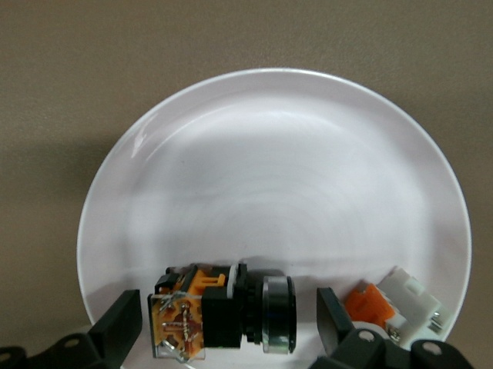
| range to the orange switch @ <223, 310> from gripper tips | 1.3 in |
